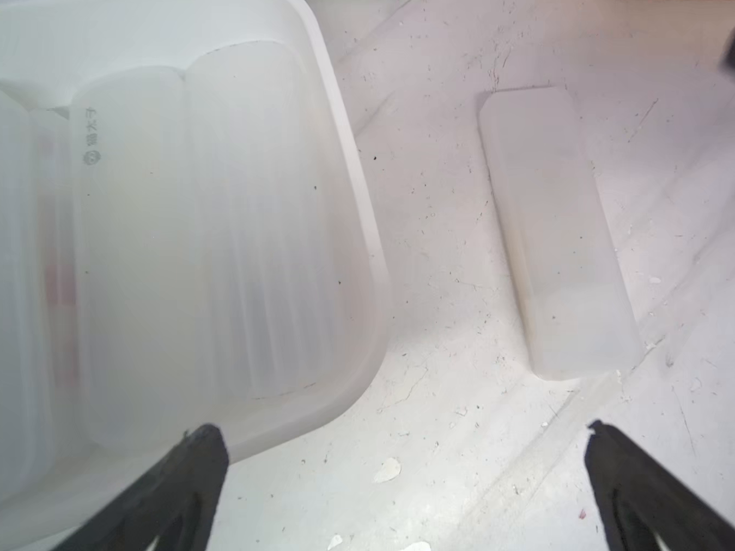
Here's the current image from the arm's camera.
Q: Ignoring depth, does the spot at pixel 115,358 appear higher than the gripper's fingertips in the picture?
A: yes
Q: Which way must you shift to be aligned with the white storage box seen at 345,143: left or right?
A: left
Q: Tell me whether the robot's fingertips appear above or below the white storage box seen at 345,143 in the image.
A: below
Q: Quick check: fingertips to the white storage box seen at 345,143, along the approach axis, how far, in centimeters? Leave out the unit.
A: 13.8
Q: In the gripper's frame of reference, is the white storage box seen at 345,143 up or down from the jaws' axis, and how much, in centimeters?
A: up by 4.1
